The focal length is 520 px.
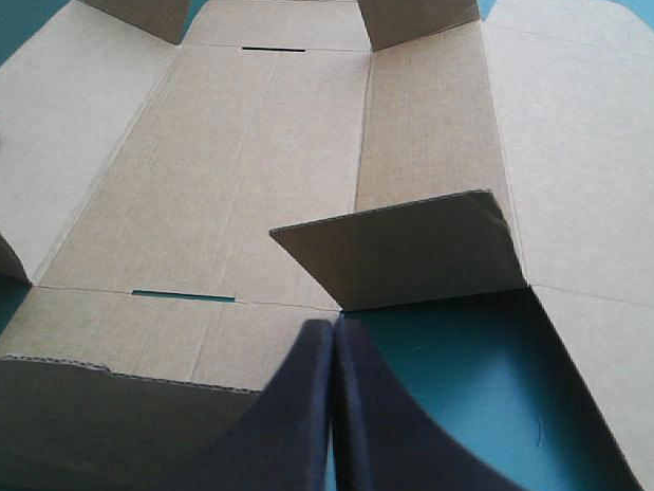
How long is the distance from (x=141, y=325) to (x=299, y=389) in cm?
21.0

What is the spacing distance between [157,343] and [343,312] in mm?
96

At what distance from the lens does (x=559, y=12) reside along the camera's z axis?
48.0cm

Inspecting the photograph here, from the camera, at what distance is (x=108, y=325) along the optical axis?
0.276 meters

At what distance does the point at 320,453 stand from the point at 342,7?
499mm

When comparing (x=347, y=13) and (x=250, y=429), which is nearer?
(x=250, y=429)

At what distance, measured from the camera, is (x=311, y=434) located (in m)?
0.075

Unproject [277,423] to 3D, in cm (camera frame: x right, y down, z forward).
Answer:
(-0.7, 2.6, 7.8)

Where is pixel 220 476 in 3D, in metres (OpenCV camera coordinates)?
(-0.013, 0.027, 0.064)

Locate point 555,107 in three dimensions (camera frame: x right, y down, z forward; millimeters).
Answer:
(166, -101, 378)

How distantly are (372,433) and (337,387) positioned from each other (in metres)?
0.024

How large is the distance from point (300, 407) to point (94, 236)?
0.895ft

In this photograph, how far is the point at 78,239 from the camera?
0.315 metres

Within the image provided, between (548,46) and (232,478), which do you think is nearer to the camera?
(232,478)

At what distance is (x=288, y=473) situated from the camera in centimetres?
6.5

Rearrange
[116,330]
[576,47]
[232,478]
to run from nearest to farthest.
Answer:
[232,478] → [116,330] → [576,47]

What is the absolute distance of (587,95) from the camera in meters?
0.388

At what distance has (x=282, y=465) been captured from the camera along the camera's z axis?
0.067 metres

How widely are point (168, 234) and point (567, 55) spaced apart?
349 millimetres

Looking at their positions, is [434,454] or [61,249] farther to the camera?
[61,249]

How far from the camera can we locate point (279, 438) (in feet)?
0.242

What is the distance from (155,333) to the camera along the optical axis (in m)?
0.272

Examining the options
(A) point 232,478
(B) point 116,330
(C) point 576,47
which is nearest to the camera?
(A) point 232,478
